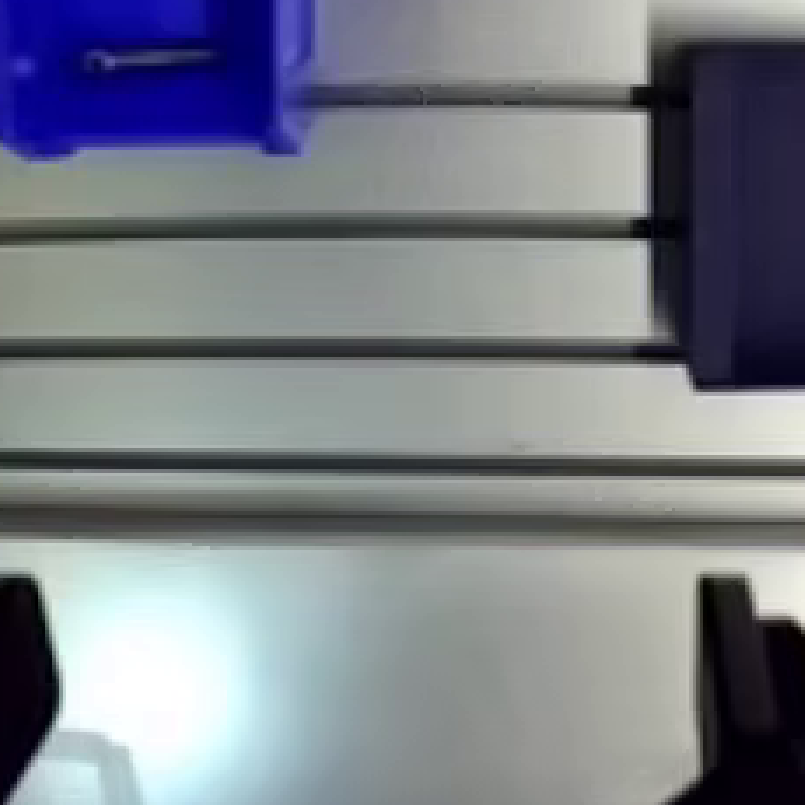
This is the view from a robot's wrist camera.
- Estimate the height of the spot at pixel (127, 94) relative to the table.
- ~20 millimetres
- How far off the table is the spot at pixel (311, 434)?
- ~0 millimetres
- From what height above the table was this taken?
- ~483 millimetres
